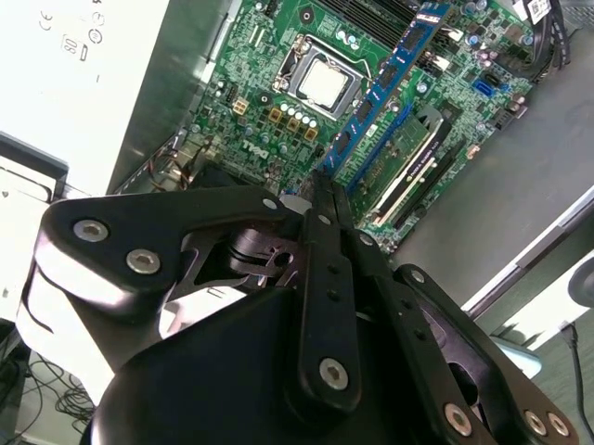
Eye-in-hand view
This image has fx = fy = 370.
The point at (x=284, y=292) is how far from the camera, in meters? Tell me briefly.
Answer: Somewhere near 0.088 meters.
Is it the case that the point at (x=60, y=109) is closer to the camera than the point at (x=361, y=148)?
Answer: Yes.
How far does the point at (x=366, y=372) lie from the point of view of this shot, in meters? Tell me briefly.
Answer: Approximately 0.078 meters.
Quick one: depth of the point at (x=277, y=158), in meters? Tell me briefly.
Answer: 0.353 meters from the camera.
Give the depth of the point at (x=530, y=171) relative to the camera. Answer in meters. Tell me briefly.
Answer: The camera is 0.267 meters from the point at (x=530, y=171).
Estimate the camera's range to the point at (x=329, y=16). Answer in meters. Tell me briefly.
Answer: Approximately 0.289 meters.
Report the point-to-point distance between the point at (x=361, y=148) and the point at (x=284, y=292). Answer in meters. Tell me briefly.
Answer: Somewhere around 0.278 meters.
